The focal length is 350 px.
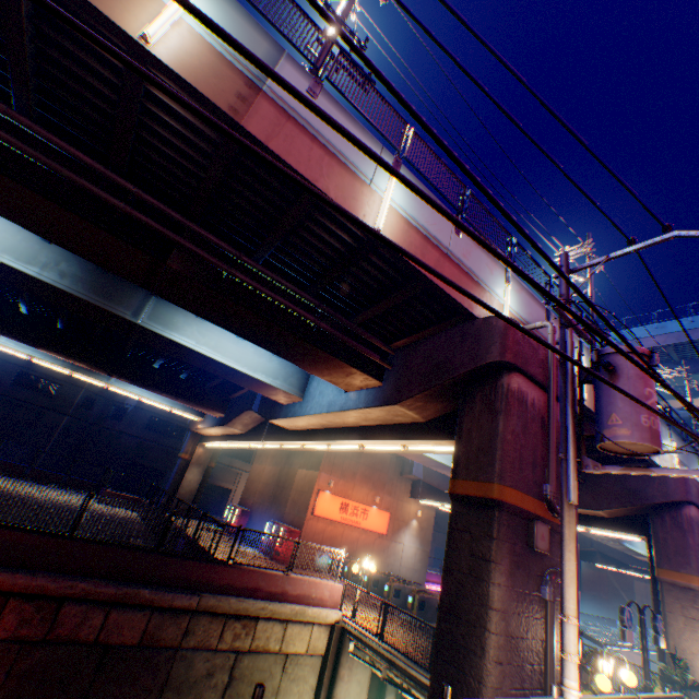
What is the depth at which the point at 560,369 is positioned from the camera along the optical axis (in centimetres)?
663

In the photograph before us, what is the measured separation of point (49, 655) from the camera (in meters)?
9.27

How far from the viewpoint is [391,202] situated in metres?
8.43

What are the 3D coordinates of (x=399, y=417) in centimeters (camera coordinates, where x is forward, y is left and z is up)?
(1177, -167, -230)

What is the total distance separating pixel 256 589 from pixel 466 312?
12.2 metres

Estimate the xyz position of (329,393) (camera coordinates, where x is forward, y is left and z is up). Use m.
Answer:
(14.17, 0.82, -1.79)

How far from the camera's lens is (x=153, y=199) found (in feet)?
26.7

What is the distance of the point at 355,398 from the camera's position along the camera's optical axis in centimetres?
1252

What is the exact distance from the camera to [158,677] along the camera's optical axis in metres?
10.5

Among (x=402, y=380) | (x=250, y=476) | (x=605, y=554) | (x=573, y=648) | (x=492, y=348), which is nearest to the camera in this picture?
(x=573, y=648)

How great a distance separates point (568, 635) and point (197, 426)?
29514 mm

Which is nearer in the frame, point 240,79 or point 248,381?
point 240,79

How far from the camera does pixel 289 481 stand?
87.1 feet

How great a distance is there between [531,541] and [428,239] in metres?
7.40

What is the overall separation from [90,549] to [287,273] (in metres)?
10.0

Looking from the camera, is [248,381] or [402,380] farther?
[248,381]

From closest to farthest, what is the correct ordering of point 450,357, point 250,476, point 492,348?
point 492,348 → point 450,357 → point 250,476

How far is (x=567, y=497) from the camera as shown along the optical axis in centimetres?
552

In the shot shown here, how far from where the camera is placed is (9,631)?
892 centimetres

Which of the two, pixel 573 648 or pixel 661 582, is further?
pixel 661 582

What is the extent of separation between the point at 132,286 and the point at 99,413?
3477 centimetres

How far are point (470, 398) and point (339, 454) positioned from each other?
17.8 metres

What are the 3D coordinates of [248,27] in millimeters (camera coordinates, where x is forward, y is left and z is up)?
(6859, 1983, 6313)
